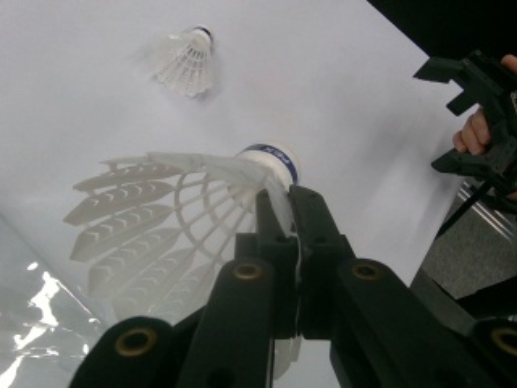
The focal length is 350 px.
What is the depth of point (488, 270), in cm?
135.1
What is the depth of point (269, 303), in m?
0.063
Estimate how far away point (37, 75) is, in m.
0.320
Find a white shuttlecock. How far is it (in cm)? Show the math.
Position in the image: (184, 60)
Endpoints: (157, 61), (212, 61)
Size in the image = 212 − 157 = 55 px
Physical size ≈ 5.8 cm
Distance = focal length × physical size ÷ size in the image = 350 × 5.8 ÷ 55 = 36.9 cm
